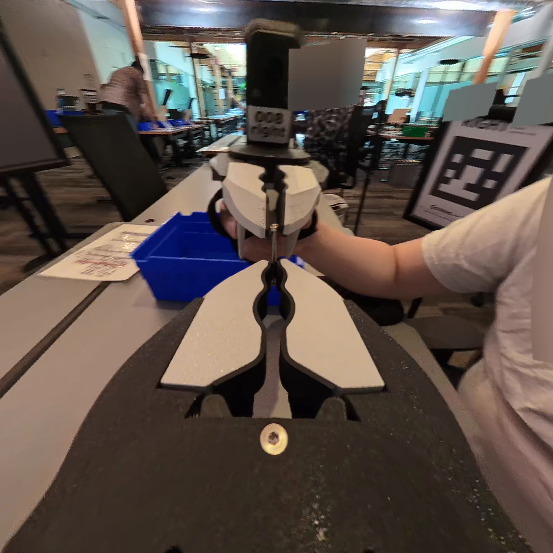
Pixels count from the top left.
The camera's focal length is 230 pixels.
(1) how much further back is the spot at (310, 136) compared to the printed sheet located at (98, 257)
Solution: 1411 millimetres
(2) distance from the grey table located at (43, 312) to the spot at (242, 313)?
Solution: 506 millimetres
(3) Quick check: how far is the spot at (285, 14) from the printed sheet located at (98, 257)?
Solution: 6242 millimetres
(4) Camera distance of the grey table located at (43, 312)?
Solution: 404 millimetres
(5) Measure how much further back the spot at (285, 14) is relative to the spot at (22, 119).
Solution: 3745 millimetres
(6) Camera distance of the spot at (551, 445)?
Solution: 252 millimetres
